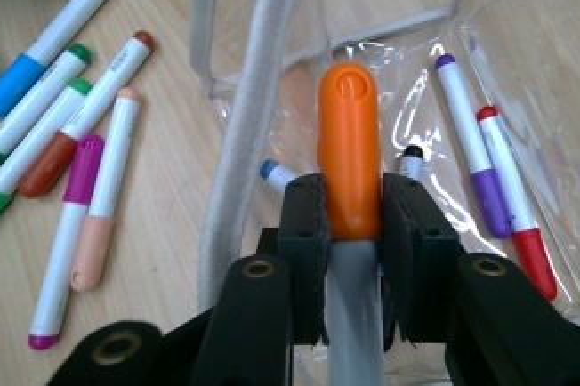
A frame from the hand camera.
Q1. i wonder if the orange marker at (347,114) is wider than 3.7 cm
A1. no

Q2. For the orange marker at (347,114) and the orange-capped white marker at (98,219), which is farther from the camera? Reply in plain English.
A2. Of the orange marker at (347,114) and the orange-capped white marker at (98,219), the one sitting further away is the orange-capped white marker.

Q3. Give me the direct distance from the purple pen at (484,175) to the orange marker at (347,114). Reply in plain English.
A3. In the real scene, the purple pen at (484,175) and the orange marker at (347,114) are separated by 17.2 cm, point to point.

